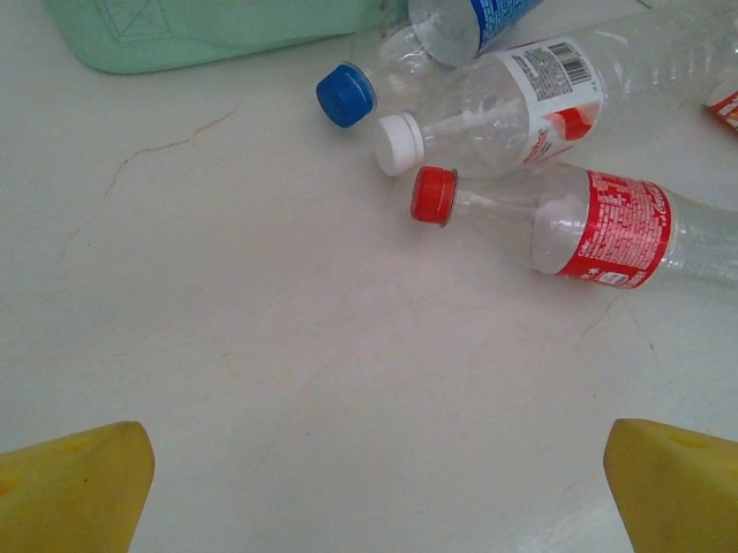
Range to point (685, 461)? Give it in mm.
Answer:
Maybe 72 mm.
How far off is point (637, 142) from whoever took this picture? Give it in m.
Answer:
About 0.313 m.
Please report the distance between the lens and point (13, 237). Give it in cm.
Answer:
Close to 24.2 cm.
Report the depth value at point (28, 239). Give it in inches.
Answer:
Estimated at 9.6 in.
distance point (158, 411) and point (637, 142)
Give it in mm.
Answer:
approx 346 mm
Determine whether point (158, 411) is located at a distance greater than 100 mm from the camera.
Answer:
yes
